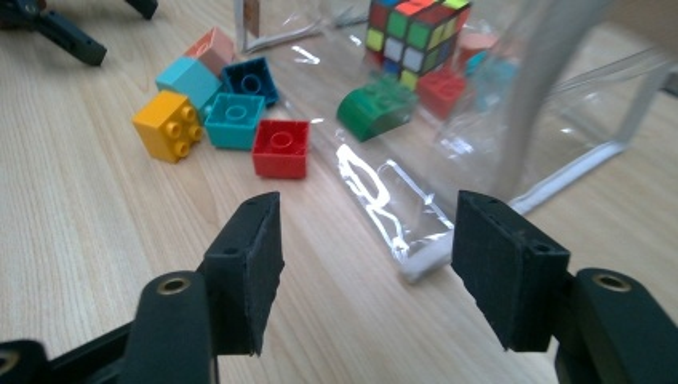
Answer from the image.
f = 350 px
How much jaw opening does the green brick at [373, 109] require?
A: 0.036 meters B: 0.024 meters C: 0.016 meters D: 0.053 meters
A

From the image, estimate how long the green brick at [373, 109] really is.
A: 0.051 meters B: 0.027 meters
A

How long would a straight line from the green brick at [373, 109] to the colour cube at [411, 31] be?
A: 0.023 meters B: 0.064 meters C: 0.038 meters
B

